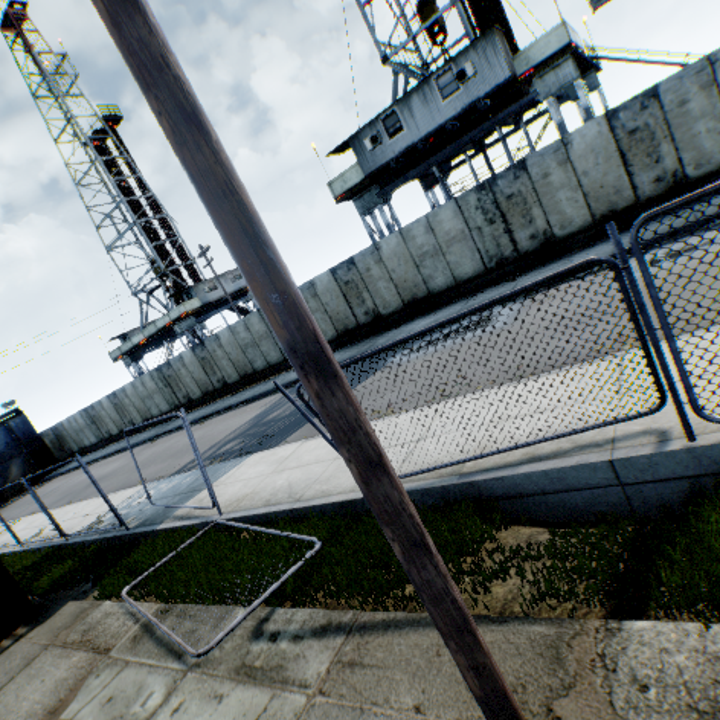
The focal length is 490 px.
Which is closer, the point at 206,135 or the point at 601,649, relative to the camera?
the point at 206,135

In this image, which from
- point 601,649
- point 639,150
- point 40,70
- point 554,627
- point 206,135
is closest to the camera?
point 206,135

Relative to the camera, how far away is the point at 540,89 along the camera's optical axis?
66.5 feet

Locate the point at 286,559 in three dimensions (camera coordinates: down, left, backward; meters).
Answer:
(2.62, 0.98, -6.13)

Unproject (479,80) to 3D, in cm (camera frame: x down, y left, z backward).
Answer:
(-1047, -442, -1979)

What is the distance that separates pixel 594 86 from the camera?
89.5ft

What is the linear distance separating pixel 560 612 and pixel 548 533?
1254 mm

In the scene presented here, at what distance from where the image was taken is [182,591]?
6.81 meters

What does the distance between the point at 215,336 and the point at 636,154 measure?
65.7 feet

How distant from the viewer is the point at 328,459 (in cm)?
918

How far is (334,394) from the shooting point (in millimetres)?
2388

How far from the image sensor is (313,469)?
29.8 feet

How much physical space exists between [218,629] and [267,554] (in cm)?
145

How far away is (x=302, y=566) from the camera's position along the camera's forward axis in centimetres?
599

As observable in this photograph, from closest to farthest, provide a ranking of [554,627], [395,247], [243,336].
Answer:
[554,627] → [395,247] → [243,336]

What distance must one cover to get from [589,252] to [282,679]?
595 inches

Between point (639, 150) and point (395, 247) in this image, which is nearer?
point (639, 150)

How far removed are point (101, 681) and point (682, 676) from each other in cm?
608

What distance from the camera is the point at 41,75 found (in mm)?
43819

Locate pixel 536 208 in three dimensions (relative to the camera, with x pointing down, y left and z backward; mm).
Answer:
(-4957, -5790, -17225)

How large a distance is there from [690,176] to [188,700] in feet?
57.9

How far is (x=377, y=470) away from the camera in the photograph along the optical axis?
2.46 metres

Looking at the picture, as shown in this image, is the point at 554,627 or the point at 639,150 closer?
the point at 554,627
